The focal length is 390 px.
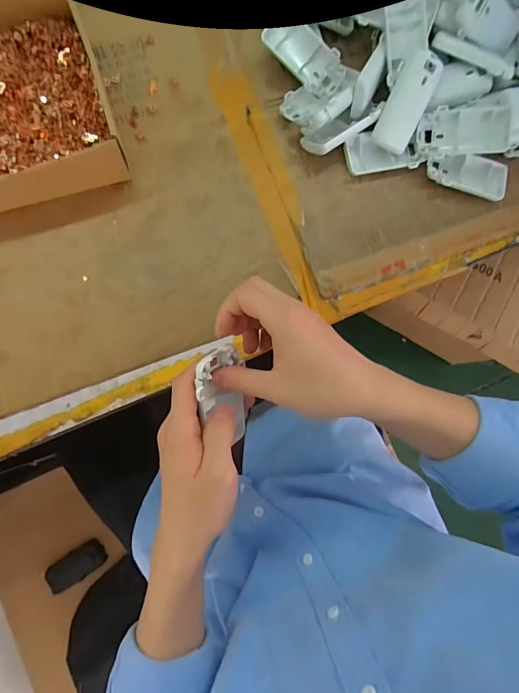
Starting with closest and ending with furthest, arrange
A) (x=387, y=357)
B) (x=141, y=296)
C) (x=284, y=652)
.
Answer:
(x=284, y=652) → (x=141, y=296) → (x=387, y=357)

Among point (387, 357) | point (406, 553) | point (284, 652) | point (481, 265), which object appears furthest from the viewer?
point (387, 357)

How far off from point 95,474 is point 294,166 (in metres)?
0.486

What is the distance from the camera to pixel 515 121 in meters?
0.441

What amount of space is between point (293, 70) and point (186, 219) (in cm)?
20.4

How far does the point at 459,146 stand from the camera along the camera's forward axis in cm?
42.9

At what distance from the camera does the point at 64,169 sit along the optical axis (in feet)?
1.173

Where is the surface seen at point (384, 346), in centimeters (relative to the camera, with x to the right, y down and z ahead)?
(38.4, -0.1, 120.9)

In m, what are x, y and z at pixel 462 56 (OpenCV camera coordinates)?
(0.215, -0.307, 0.415)

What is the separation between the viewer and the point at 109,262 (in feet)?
1.360

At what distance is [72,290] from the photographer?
409mm

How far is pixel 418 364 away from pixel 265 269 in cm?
89.8

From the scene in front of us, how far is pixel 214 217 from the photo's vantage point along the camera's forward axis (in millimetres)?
425

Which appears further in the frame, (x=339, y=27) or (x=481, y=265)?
(x=481, y=265)

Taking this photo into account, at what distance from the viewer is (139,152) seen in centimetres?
42.6

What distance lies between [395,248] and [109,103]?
35.1 centimetres

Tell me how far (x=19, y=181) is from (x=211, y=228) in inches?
7.03

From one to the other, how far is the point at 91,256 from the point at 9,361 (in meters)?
0.135

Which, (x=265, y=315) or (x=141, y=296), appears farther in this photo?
(x=141, y=296)

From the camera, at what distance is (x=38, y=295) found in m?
0.407

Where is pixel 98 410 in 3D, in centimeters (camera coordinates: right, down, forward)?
(-16.6, 6.6, 40.5)

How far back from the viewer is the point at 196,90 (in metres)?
0.434
